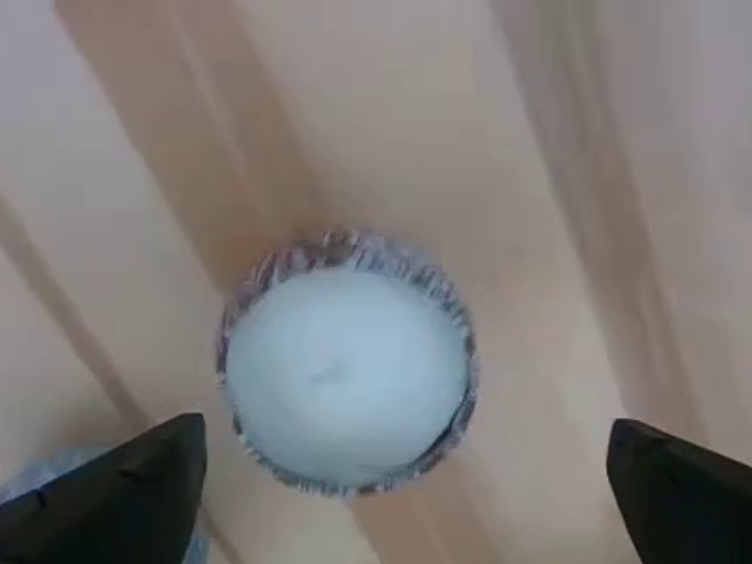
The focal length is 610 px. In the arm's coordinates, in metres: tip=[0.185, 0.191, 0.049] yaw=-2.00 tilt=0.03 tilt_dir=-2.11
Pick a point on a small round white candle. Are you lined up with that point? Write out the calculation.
Small round white candle: at (344, 385)
Where the gripper would land: (398, 384)
Offset right in the image ≈ -0.011 m
Offset up in the image ≈ 0.000 m
Image right, in the arm's axes = (cos(yaw), sin(yaw)) = (cos(-2.00), sin(-2.00)) = (-0.416, -0.909)
Image up, in the arm's axes = (-sin(yaw), cos(yaw)) = (0.909, -0.416)
Move = offset right · image right + offset up · image up = -0.011 · (-0.416, -0.909) + 0.000 · (0.909, -0.416) = (0.005, 0.010) m
Goal = tip + move = (0.185, 0.191) + (0.005, 0.010) = (0.190, 0.201) m
Distance to move = √(0.005² + 0.010²) = 0.011 m
Lined up (within 0.02 m)? 0.011 < 0.02, so yes
